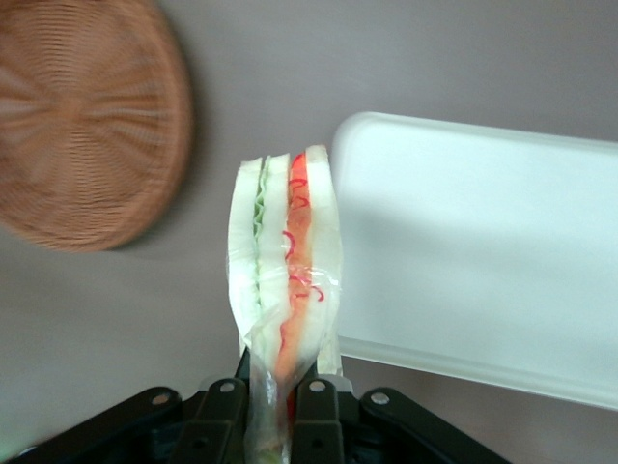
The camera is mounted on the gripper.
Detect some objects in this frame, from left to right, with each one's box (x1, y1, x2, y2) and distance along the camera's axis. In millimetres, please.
brown wicker basket: [0, 0, 192, 251], 395 mm
white plastic tray: [332, 113, 618, 409], 379 mm

